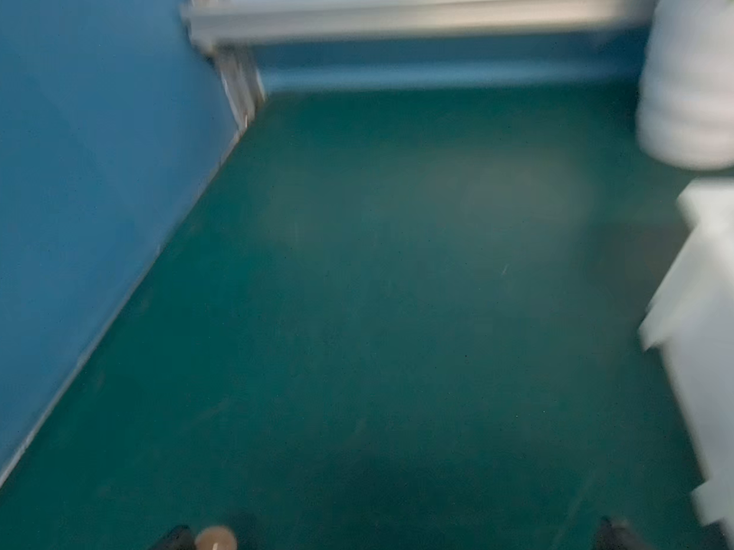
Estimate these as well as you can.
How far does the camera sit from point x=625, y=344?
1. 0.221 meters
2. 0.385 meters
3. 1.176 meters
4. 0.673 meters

1. 0.221 meters

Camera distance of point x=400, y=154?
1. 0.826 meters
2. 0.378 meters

2. 0.378 meters

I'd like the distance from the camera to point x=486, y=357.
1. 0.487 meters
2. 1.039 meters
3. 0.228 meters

3. 0.228 meters

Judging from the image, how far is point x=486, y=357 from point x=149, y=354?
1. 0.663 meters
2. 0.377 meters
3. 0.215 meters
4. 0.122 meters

3. 0.215 meters

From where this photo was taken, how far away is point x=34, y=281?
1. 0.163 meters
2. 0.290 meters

2. 0.290 meters

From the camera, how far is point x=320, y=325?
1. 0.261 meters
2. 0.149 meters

1. 0.261 meters

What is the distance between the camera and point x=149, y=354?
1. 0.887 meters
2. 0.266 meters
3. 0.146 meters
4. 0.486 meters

2. 0.266 meters

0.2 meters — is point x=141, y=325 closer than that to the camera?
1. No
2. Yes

1. No

